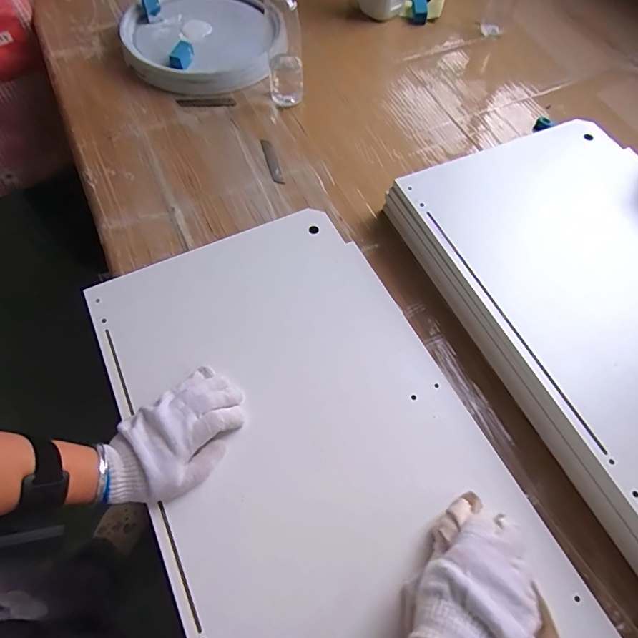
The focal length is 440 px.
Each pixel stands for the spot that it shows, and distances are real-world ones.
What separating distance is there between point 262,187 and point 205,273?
175mm

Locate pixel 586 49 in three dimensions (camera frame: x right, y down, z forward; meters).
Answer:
(0.625, -0.629, 1.016)

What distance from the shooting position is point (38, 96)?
3.006ft

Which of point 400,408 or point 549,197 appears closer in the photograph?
point 400,408

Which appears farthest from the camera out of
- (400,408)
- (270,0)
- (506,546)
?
(270,0)

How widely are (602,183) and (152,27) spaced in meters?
0.815

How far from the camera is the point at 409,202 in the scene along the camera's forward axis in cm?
58.6

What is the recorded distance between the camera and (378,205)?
0.676 metres

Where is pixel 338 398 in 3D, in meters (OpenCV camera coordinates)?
(0.023, 0.092, 0.509)

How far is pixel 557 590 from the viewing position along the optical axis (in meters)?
0.416

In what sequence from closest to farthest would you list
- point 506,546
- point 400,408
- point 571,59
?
1. point 506,546
2. point 400,408
3. point 571,59

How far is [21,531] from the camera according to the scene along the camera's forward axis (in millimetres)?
367

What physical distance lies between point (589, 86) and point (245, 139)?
639mm

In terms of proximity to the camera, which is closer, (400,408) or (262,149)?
(400,408)

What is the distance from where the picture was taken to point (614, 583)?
437 millimetres

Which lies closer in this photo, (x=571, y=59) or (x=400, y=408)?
(x=400, y=408)

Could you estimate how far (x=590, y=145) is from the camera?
647 millimetres

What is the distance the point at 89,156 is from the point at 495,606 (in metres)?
0.774

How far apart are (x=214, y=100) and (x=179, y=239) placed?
29.8 centimetres

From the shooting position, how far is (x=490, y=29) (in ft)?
2.945

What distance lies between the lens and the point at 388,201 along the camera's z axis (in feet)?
2.054

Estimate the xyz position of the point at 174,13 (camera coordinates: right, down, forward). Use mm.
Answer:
(-272, -576, 822)

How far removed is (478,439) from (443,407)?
5.1 centimetres
